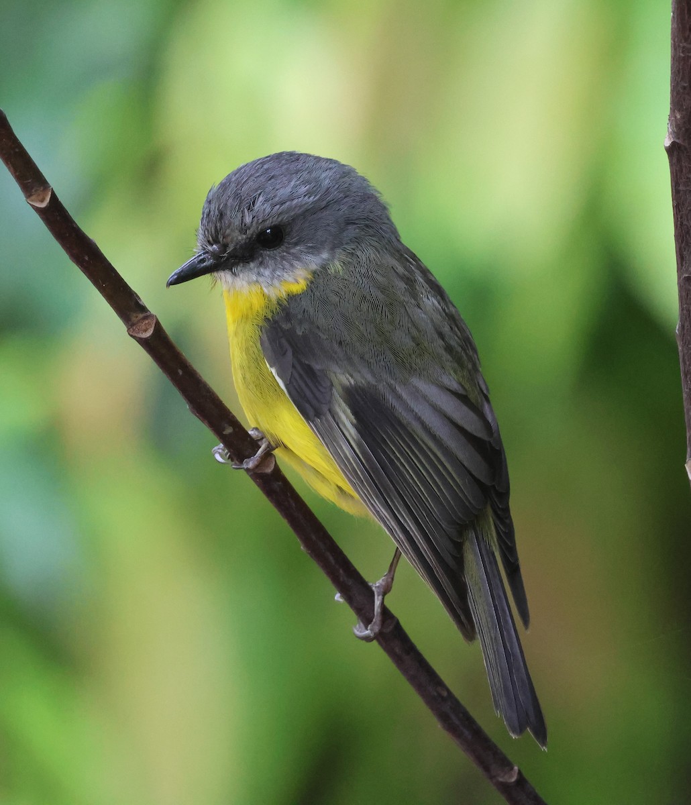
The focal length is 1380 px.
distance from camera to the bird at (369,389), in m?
0.283 metres.
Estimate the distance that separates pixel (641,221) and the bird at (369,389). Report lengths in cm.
7.0 centimetres.
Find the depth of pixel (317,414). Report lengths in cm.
27.9 centimetres.
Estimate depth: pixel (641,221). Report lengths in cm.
29.4 centimetres.
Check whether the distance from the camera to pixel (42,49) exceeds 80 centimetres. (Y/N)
N.
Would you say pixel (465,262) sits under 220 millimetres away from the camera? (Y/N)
N.
